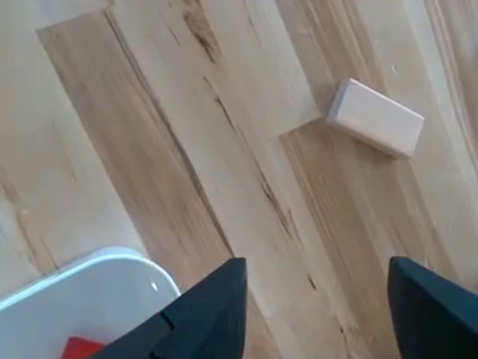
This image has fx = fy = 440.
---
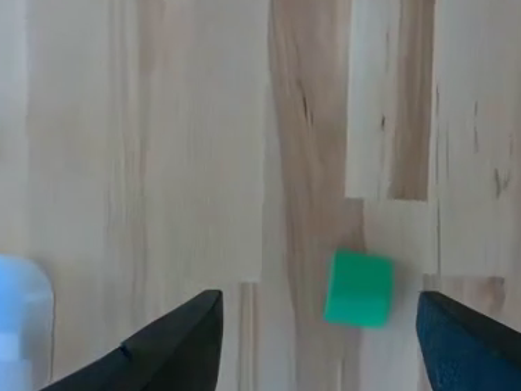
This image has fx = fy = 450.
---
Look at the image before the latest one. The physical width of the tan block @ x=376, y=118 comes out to 0.032 m.
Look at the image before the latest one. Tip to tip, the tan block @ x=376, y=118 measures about 0.065 m.
